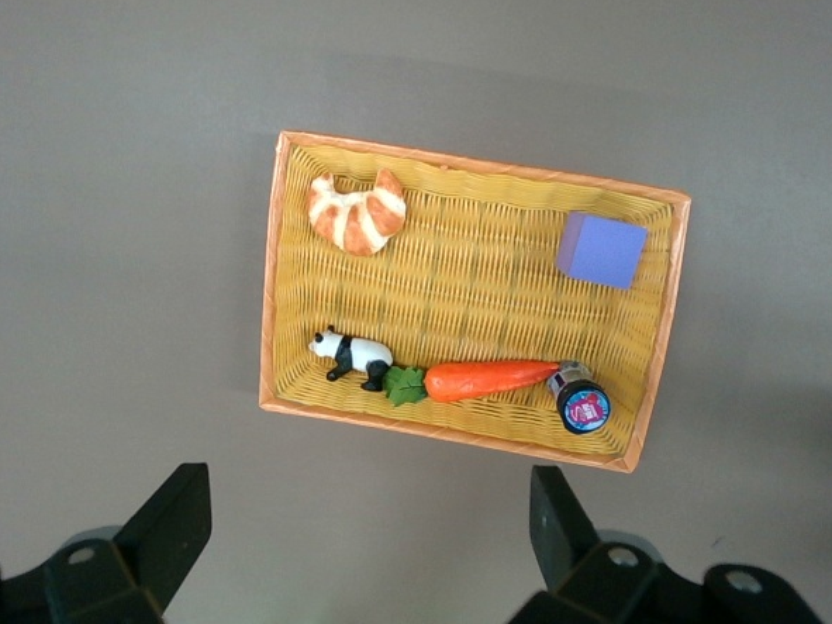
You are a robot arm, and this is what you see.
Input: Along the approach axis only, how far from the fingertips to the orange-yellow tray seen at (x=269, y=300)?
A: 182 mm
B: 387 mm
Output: B
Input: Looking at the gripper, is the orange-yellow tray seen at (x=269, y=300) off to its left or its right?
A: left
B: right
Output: A
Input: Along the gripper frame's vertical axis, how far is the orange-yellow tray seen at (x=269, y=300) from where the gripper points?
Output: 20 mm up.
